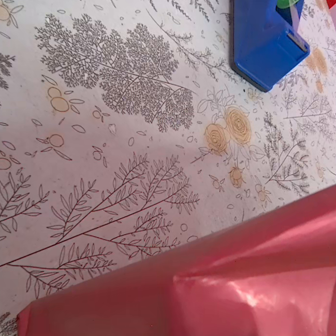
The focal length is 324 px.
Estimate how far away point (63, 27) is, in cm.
22.8
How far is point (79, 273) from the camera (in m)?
0.194
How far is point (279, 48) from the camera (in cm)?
33.0
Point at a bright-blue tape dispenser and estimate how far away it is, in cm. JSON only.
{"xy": [265, 20], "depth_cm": 33.0}
